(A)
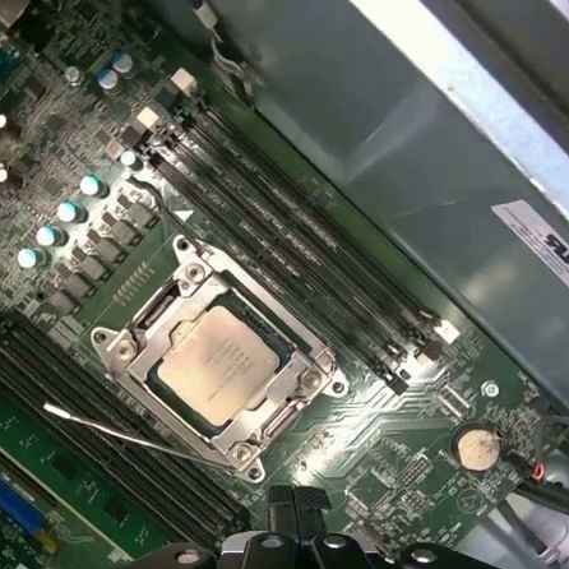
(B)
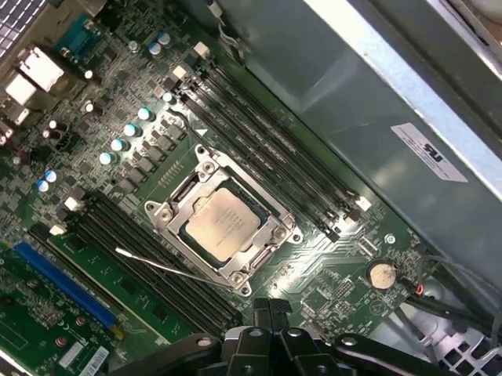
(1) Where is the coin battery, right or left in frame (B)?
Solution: right
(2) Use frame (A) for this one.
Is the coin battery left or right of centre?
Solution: right
